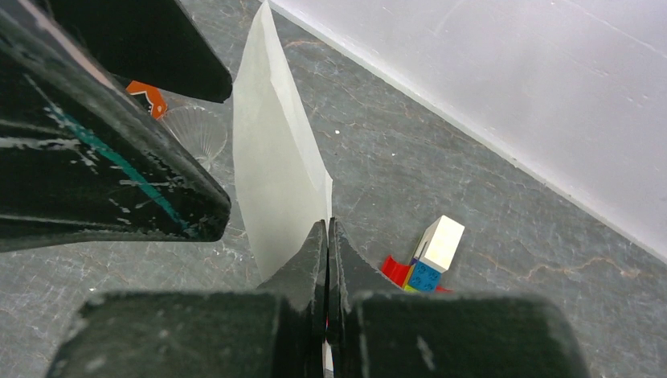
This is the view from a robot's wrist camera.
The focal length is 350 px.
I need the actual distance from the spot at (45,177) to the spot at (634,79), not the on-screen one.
570 mm.

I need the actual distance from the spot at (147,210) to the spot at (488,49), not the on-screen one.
550 mm.

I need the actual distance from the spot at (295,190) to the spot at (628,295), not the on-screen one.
602 mm.

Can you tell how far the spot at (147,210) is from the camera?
77 mm.

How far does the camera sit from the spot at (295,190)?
150 mm.

